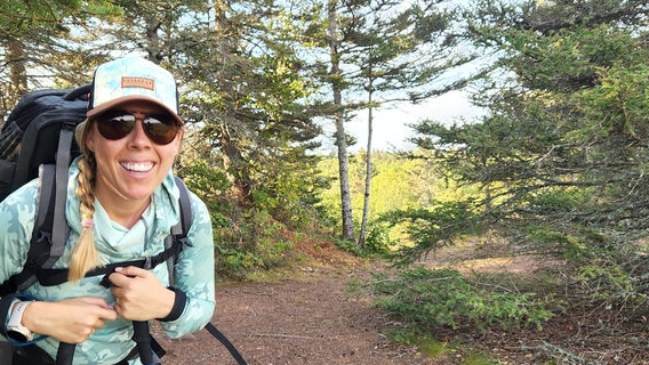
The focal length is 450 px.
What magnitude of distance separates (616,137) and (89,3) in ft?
16.3

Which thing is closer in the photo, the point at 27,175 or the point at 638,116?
the point at 27,175

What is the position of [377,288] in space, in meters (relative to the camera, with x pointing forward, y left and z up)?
(5.94, -0.70, -1.41)

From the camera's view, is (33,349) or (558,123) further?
(558,123)

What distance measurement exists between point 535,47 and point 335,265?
8099mm

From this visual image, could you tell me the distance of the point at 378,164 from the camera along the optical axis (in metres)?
71.2

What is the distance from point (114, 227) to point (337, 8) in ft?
49.9

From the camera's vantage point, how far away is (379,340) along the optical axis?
18.4 feet

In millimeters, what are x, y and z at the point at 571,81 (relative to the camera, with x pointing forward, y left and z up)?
(7089, -3697, 1509)

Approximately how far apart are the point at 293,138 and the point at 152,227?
11.8m

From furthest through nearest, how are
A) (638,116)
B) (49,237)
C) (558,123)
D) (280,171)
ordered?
(280,171)
(558,123)
(638,116)
(49,237)

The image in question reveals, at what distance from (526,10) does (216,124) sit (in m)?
8.76

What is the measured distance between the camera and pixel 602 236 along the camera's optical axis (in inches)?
185

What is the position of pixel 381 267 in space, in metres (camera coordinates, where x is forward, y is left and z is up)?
(12.79, -1.59, -2.44)

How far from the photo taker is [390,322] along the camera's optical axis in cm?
628

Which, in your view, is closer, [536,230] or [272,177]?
[536,230]

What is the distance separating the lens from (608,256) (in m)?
4.66

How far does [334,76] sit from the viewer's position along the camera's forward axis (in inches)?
551

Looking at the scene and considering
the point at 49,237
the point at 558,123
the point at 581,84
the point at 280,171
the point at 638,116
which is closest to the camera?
the point at 49,237

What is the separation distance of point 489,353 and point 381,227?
1072 cm

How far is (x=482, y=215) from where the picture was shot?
5777 mm

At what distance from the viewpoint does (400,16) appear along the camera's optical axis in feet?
52.6

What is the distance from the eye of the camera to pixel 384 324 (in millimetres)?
6219
